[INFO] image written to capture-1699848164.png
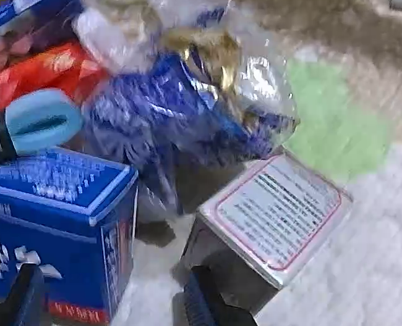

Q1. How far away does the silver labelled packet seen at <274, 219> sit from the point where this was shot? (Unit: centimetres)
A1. Somewhere near 11.6 centimeters.

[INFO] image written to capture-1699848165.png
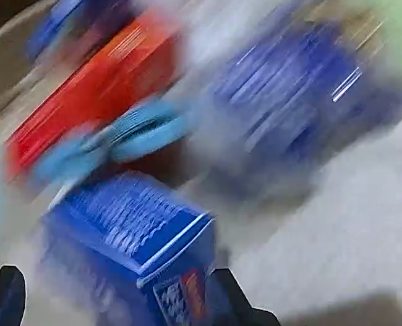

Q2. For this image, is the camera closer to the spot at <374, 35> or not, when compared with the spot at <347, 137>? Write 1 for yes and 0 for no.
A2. 1

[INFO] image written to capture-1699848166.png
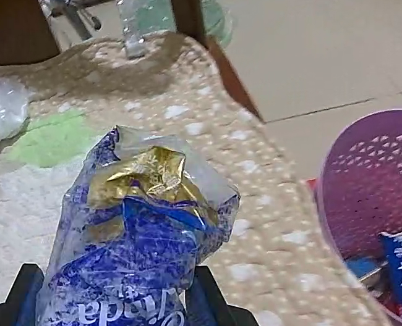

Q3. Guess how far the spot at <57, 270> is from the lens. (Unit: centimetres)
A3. About 9.4 centimeters.

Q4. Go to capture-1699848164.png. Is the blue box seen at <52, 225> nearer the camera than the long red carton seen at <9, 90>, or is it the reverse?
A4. The blue box is in front.

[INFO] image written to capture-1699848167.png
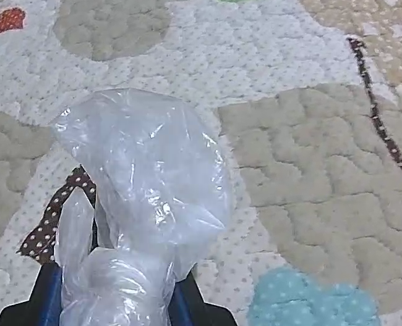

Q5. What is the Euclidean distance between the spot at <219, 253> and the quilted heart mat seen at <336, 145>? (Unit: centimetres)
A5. I'd say 8.2 centimeters.

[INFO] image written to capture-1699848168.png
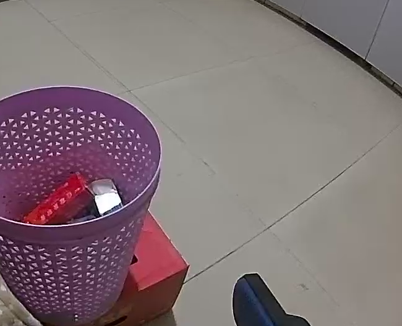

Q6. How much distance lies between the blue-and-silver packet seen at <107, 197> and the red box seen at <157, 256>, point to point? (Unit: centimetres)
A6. Around 15.5 centimeters, point to point.

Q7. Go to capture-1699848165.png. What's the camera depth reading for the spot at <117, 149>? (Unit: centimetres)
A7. 14.1 centimeters, roughly.

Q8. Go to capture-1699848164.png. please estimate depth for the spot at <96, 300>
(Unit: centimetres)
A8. Its depth is about 11.5 centimeters.

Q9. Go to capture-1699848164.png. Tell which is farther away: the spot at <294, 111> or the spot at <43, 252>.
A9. The spot at <294, 111> is deeper.

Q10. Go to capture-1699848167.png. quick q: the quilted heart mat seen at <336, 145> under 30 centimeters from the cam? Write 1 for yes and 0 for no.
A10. 1

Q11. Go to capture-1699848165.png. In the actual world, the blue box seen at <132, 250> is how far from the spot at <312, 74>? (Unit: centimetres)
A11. It's about 7.8 centimeters.

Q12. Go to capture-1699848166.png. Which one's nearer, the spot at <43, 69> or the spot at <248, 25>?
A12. Looks like the spot at <43, 69>.

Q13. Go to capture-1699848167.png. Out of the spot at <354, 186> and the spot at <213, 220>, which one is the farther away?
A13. The spot at <354, 186> is deeper.

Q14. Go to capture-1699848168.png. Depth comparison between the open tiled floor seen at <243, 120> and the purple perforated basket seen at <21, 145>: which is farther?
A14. The open tiled floor, by depth.

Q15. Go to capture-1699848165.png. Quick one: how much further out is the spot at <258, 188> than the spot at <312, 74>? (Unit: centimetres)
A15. Roughly 2.5 centimeters.

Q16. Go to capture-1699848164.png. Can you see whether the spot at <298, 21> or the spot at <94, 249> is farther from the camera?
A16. The spot at <298, 21>, by depth.

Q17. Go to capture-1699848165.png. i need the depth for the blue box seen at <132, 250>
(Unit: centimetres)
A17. Estimated at 11.5 centimeters.

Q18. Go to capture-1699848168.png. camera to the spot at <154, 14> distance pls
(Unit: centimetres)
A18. 164.0 centimeters.

